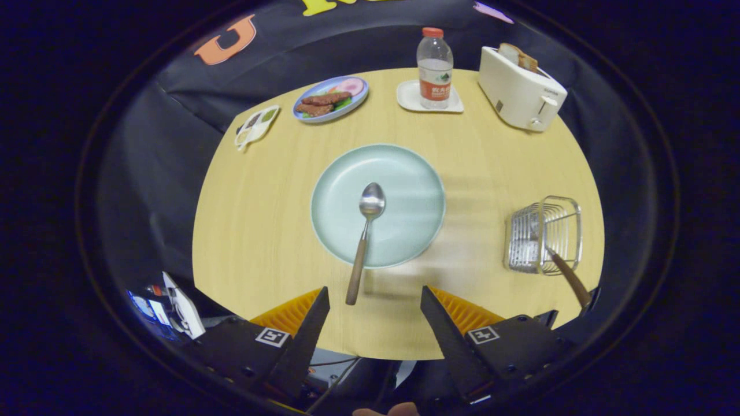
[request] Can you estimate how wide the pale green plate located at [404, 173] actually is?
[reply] I'd estimate 20.3 cm.
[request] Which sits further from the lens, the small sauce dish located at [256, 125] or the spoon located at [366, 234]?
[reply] The small sauce dish is the more distant one.
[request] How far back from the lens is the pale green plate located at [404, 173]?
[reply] About 28.2 cm.
